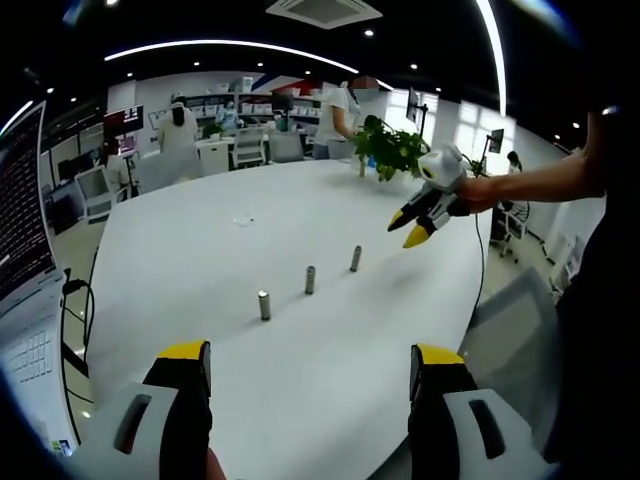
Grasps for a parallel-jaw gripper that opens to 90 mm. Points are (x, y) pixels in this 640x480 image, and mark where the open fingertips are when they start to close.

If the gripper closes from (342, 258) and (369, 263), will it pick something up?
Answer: Yes

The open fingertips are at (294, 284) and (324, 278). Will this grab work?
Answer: Yes

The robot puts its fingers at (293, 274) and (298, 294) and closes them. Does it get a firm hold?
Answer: No

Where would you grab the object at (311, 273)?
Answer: [[296, 279], [323, 284]]

